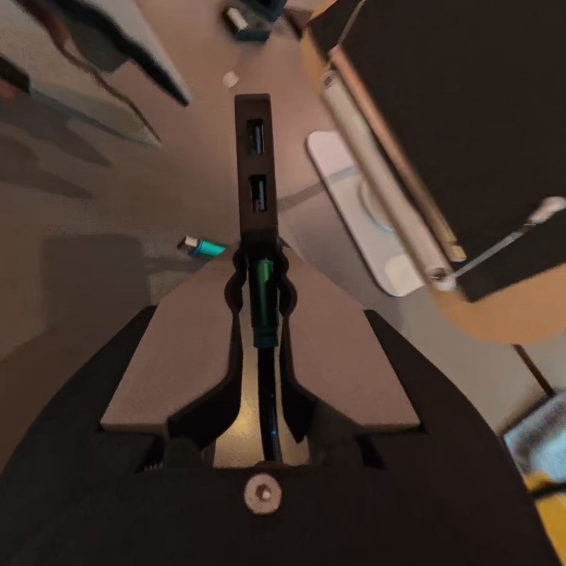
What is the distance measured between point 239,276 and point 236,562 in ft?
0.265

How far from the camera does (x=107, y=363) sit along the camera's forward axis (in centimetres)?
7.4

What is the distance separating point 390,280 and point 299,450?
0.210 m

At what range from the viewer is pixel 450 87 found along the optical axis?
257 millimetres

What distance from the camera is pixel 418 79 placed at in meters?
0.263

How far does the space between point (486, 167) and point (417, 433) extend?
0.258m

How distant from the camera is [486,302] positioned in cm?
26.6

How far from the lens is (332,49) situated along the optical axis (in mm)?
281

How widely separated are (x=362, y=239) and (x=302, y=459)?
23.3 cm

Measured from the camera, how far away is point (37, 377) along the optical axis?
17.1cm

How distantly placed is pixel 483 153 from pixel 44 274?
32.6 cm

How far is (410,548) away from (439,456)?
1.9 centimetres

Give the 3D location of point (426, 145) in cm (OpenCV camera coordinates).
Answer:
(11.6, -11.3, 26.6)

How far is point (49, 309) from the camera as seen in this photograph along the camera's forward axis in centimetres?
18.5

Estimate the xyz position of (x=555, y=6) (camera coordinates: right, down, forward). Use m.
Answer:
(0.190, -0.194, 0.233)

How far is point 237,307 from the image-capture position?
0.110 metres

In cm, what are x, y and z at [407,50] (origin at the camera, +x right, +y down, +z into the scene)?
(10.0, -19.1, 26.4)

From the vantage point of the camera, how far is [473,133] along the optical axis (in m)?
0.255
